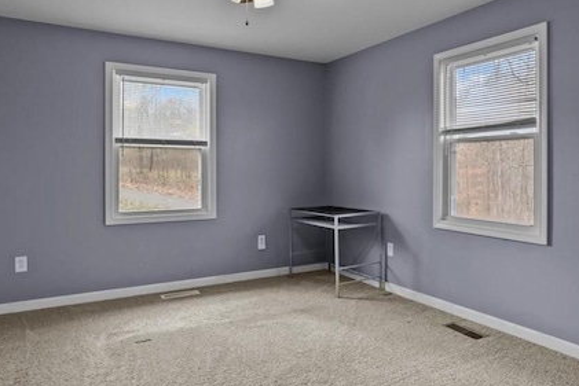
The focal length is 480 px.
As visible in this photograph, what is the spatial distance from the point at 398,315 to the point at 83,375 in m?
2.20

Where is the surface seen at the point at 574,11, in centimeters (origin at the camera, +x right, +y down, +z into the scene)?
(174, -111, 278)

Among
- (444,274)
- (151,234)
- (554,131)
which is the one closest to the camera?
(554,131)

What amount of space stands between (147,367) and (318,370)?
99 centimetres

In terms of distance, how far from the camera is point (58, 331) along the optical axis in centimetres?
354

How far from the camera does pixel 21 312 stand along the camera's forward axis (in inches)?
158

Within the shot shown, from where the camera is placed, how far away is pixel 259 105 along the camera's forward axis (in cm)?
500

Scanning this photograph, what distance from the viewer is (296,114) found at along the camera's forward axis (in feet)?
17.1

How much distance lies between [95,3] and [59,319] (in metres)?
2.37

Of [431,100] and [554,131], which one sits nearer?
[554,131]

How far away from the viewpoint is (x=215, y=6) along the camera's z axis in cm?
355

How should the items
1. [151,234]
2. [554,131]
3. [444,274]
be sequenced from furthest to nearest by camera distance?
[151,234], [444,274], [554,131]

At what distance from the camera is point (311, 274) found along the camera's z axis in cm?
518

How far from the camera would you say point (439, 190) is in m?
3.83

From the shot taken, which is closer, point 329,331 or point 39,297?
point 329,331

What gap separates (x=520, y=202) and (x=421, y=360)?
1.30m

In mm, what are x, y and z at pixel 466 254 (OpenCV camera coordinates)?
(1364, 474, 3607)

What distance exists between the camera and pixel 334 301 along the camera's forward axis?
4.14 metres

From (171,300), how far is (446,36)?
10.5 feet

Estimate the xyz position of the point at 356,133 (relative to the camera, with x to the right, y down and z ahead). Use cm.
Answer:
(70, -61, 486)

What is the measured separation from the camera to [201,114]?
476 centimetres

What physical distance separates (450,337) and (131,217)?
288 cm
